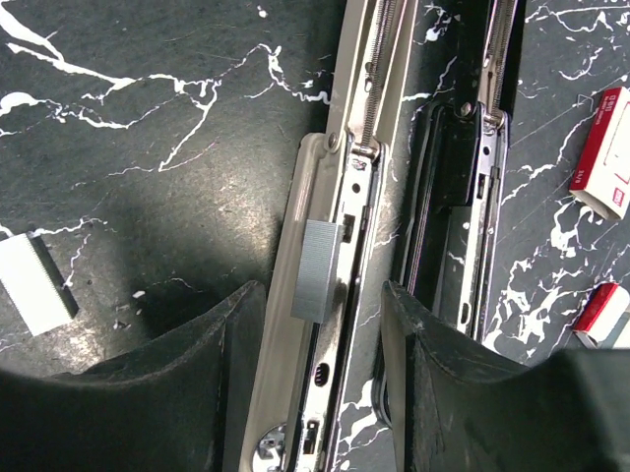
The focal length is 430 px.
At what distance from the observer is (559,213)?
0.24m

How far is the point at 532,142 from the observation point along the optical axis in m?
0.23

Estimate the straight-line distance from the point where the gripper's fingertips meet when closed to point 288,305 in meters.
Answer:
0.02

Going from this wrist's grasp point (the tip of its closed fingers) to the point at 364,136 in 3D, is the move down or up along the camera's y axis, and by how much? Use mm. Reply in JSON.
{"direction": "up", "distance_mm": 57}

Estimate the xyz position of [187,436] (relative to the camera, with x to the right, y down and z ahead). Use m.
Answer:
(-0.022, 0.034, 0.074)

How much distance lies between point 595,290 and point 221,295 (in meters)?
0.22

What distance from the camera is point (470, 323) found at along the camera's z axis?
0.593 ft

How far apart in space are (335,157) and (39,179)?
0.330 ft

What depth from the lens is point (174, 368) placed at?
7.5 cm

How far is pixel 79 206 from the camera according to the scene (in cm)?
15.3

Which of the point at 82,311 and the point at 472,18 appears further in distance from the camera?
the point at 472,18

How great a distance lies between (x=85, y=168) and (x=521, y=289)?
0.704 feet

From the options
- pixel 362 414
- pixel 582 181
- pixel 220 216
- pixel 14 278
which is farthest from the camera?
pixel 582 181

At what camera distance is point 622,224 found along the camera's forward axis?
25.7 centimetres

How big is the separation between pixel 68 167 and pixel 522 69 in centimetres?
21.8

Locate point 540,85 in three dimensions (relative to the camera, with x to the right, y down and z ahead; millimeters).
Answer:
(124, -83, 226)

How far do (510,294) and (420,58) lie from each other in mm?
132

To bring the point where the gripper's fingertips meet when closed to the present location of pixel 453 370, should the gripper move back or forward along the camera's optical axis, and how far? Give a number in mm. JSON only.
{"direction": "back", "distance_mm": 80}

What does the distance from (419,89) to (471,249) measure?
0.261 ft

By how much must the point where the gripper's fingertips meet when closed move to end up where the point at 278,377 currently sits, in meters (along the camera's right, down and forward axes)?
(-0.016, 0.034, 0.012)

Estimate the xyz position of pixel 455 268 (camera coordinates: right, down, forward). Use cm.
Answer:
(6.0, 1.4, 17.9)

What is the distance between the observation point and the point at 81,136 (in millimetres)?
152

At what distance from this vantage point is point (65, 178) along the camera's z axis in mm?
151

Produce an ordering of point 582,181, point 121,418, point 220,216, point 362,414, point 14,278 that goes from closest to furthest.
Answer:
point 121,418
point 14,278
point 220,216
point 362,414
point 582,181

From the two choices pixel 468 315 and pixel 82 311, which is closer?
pixel 82 311

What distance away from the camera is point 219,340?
0.10 metres
